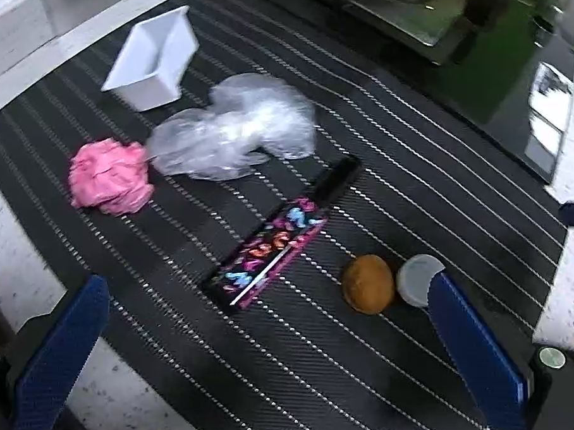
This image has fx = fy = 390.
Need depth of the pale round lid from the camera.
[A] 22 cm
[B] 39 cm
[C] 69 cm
[A] 22 cm

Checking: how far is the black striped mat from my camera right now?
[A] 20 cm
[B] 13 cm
[A] 20 cm

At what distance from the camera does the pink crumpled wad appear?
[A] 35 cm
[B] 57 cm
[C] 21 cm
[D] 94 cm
[C] 21 cm

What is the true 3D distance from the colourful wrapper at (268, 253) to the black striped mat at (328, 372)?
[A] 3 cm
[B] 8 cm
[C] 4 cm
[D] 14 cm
[B] 8 cm

